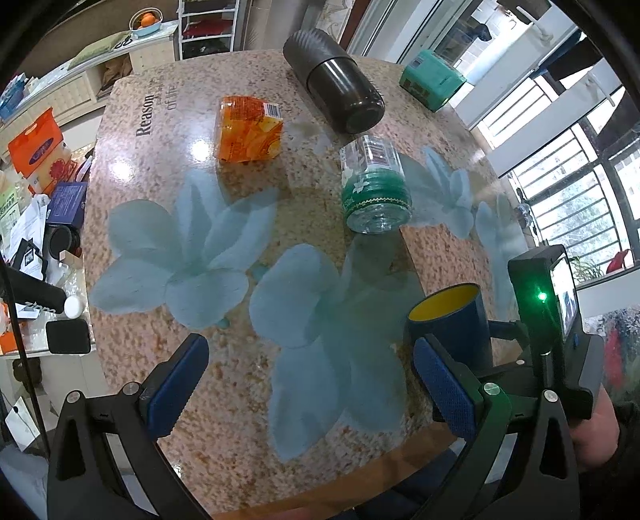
Operator: Of the green box and pixel 165,251, which lies nearer to the camera?
Robot: pixel 165,251
Operator: I'm wondering how far the orange packet near 248,128 is from pixel 275,389. (in mm) No need to be exact.
Robot: approximately 218mm
Operator: is there a black cylinder here
Robot: yes
Operator: From where this photo was taken, how far away is pixel 351,316 in mm? No need to be exact.
Robot: approximately 217mm
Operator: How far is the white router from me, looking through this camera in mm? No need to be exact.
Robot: This photo doesn't show any white router.
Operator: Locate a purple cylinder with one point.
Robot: This photo doesn't show any purple cylinder.
Operator: Out of the cup and pixel 393,101, which is closer in?
Robot: the cup
Operator: Looking at this photo, what's the depth of pixel 119,156 in mm? No need to be exact.
Robot: approximately 190mm
